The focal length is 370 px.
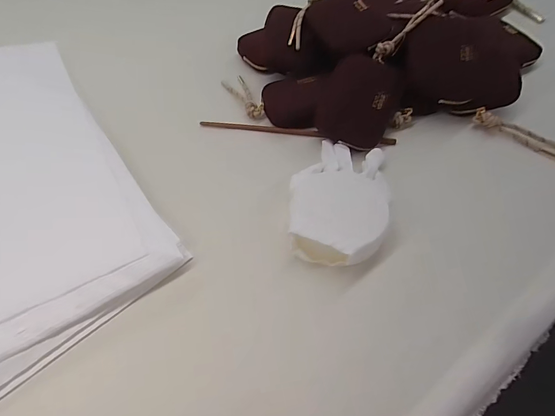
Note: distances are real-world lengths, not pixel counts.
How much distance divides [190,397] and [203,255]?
0.129 m

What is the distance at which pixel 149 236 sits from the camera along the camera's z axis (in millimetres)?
356

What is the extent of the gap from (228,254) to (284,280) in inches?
2.51

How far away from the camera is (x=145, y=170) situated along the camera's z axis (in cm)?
43.5

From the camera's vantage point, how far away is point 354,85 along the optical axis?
45.8 centimetres

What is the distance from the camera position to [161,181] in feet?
1.397

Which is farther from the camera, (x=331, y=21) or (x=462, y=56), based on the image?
(x=331, y=21)

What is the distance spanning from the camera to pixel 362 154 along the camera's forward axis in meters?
0.438

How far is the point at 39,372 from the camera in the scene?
0.302 meters

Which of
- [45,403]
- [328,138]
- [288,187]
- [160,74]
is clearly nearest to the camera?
[45,403]

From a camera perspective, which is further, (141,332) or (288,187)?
(288,187)

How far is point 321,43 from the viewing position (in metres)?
0.507

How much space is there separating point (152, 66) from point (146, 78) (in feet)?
0.148

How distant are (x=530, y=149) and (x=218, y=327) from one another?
0.410 meters

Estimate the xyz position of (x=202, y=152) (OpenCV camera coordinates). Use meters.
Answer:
(-0.094, -0.069, 0.458)

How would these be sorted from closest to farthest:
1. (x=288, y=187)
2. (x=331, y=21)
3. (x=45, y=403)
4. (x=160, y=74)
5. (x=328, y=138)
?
(x=45, y=403) → (x=288, y=187) → (x=328, y=138) → (x=331, y=21) → (x=160, y=74)

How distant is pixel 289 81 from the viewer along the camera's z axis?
1.666ft

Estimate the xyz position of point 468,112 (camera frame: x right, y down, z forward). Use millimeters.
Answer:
(235, -117, 483)

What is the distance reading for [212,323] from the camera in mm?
333

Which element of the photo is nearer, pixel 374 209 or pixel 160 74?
pixel 374 209

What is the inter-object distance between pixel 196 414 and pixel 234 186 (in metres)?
0.231

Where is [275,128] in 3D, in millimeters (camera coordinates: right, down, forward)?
(-4, -102, 483)

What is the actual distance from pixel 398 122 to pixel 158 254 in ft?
1.087
